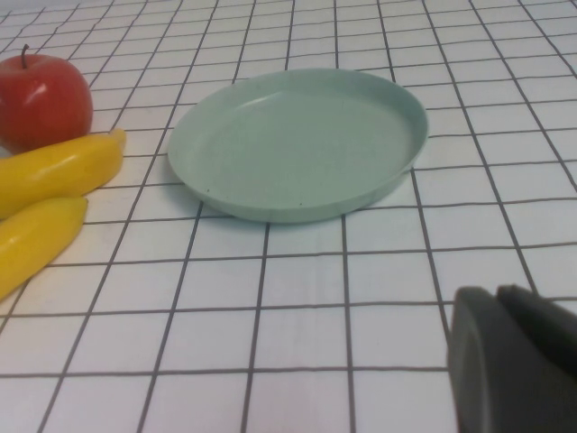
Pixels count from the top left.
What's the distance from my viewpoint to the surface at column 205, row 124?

approximately 44.9 centimeters

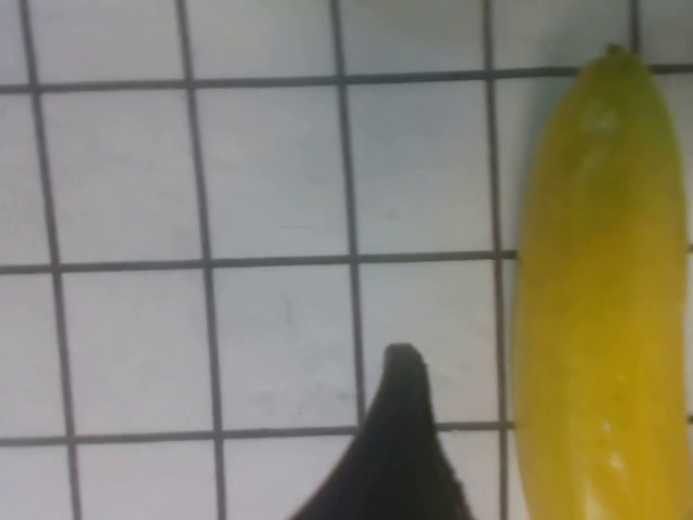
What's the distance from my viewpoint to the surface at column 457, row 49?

approximately 19.6 centimeters

